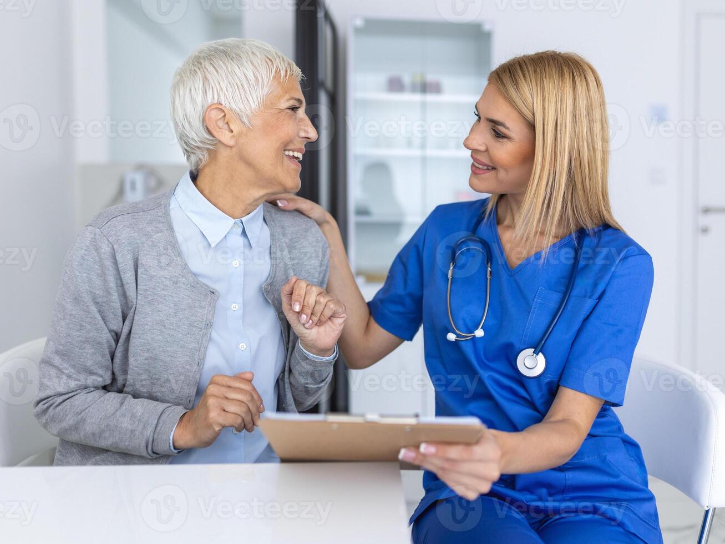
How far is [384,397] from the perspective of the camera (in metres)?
3.17

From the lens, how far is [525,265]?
48.0 inches

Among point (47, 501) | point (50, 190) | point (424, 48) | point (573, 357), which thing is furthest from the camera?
point (424, 48)

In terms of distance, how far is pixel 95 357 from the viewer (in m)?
1.14

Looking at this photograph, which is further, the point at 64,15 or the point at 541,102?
the point at 64,15

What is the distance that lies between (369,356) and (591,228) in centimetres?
54

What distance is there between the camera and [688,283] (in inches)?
151

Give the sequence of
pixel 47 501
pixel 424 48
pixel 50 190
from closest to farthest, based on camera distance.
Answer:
pixel 47 501 < pixel 50 190 < pixel 424 48

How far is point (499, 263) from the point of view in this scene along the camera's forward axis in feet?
4.09

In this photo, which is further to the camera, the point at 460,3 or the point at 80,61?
the point at 460,3

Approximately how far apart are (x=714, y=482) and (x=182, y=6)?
291cm

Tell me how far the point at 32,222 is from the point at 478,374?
1.87m

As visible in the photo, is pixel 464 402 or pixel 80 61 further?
pixel 80 61

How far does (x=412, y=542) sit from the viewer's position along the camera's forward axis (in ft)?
3.69

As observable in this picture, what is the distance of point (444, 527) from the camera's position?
1037 millimetres

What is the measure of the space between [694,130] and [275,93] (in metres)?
3.31

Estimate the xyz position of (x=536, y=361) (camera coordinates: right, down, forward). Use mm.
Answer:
(300, 154, 1124)

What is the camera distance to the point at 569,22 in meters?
3.61

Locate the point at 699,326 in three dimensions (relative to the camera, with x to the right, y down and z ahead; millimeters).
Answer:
(1974, 320, 3840)

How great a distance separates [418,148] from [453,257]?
2.20m

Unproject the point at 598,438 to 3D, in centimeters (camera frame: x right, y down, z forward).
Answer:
(41, 29, 114)

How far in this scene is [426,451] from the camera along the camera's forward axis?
72cm

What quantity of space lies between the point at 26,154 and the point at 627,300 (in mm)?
2064
